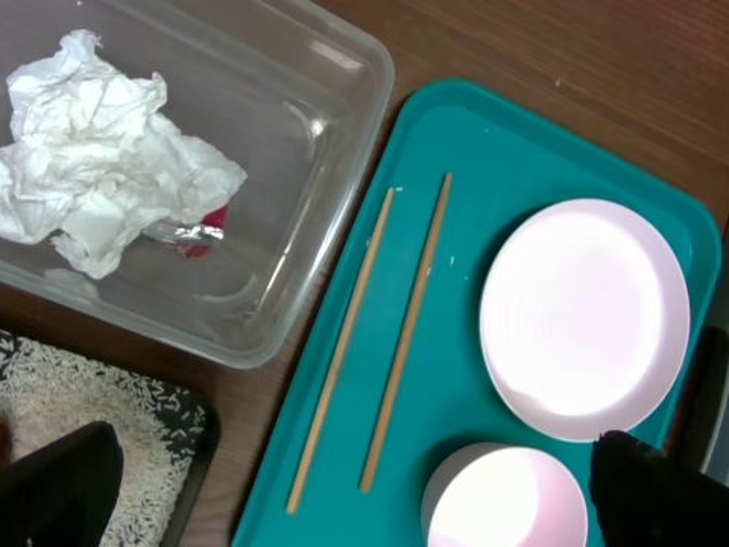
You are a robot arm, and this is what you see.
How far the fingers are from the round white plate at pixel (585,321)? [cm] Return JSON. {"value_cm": 35.1}
